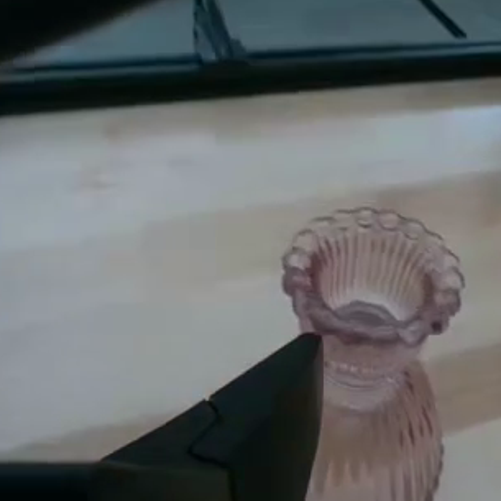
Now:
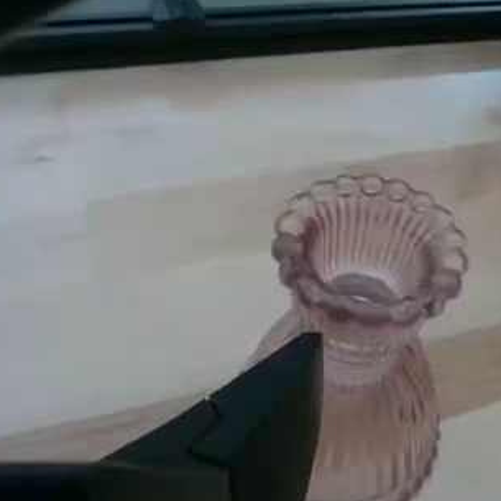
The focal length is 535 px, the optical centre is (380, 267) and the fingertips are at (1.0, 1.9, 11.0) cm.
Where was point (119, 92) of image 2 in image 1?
[168, 126]
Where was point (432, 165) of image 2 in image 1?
[457, 190]
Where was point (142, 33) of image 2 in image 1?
[190, 73]
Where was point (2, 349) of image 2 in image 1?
[63, 356]
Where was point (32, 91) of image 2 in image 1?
[90, 124]
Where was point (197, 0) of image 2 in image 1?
[240, 43]
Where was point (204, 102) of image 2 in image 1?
[245, 135]
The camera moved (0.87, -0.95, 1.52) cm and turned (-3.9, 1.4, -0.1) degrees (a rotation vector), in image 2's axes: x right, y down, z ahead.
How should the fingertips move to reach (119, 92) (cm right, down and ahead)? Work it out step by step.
In image 1: (168, 126)
Lens distortion: small
Without the rotation = (168, 126) rotated by (3.9, -1.4, 0.1) degrees = (148, 84)
Shift in x = 148 - 119 = 29 px
Pixels from centre = 148 - 380 = -232 px
Depth = (focal length × move right - pixels from centre × move ahead) / shift = (535 × 0.87 - (-232) × 1.52) / 29 = (465.45 - (-352.64)) / 29 = 818.09 / 29 = 28.2 cm
Right of the camera ≈ -13.9 cm
Down from the camera ≈ -9.3 cm
Offset = (right, down, depth) - fingertips = (-13.9, -9.3, 28.2) - (1.0, 1.9, 11.0) = (-14.9, -11.2, 17.2) cm
Between the fingers? no
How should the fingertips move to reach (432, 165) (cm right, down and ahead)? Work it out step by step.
In image 1: (457, 190)
Lens distortion: small
Without the rotation = (457, 190) rotated by (3.9, -1.4, 0.1) degrees = (445, 153)
Shift in x = 445 - 432 = 13 px
Pixels from centre = 445 - 380 = 65 px
Depth = (focal length × move right - pixels from centre × move ahead) / shift = (535 × 0.87 - 65 × 1.52) / 13 = (465.45 - 98.8) / 13 = 366.65 / 13 = 28.2 cm
Right of the camera = (x - centre x) × depth / focal length = (432 - 380) × 28.2 / 535 = 2.7 cm
Down from the camera = (y - centre y) × depth / focal length = (165 - 267) × 28.2 / 535 = -5.4 cm
Offset = (right, down, depth) - fingertips = (2.7, -5.4, 28.2) - (1.0, 1.9, 11.0) = (1.7, -7.3, 17.2) cm
Between the fingers? no
